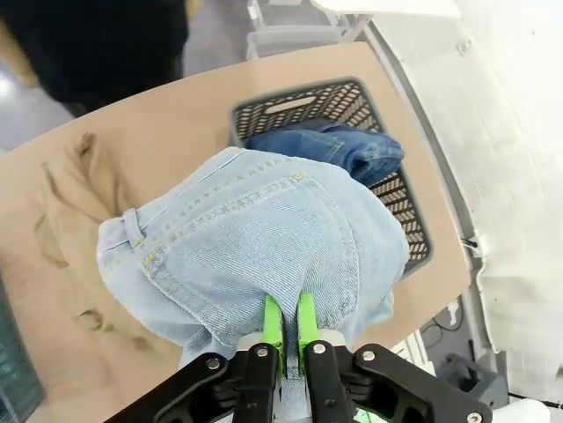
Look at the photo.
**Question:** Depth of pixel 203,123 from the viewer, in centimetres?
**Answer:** 50.8 cm

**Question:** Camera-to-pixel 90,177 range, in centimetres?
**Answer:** 41.7 cm

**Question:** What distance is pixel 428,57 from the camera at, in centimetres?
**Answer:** 152.8 cm

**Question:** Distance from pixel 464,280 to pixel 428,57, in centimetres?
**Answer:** 145.7 cm

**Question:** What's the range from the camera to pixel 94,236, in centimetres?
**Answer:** 38.3 cm

